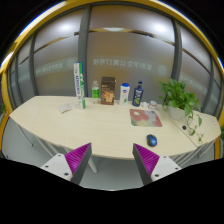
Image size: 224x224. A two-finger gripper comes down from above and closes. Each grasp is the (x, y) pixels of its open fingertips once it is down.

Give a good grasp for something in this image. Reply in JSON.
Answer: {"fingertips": [[145, 138], [157, 144]]}

